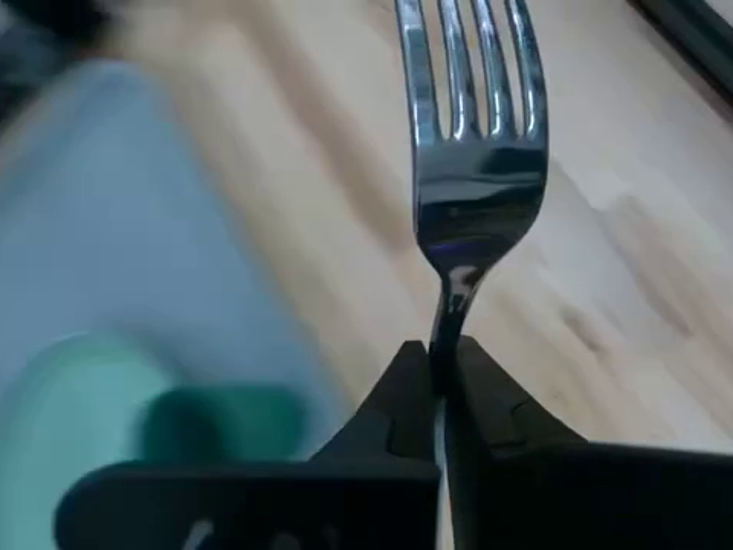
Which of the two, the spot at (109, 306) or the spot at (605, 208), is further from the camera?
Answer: the spot at (109, 306)
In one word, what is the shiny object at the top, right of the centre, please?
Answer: Fork
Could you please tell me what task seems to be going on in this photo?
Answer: A gripper is holding a piece of cutlery above a wooden surface.
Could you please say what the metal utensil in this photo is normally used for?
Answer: It is normally used for picking up and eating food.
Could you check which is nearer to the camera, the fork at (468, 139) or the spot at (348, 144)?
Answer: the fork at (468, 139)
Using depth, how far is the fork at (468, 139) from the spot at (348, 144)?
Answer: about 30.9 cm
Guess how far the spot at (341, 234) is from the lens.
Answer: about 38.0 cm
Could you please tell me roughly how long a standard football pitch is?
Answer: About 100 to 110 metres
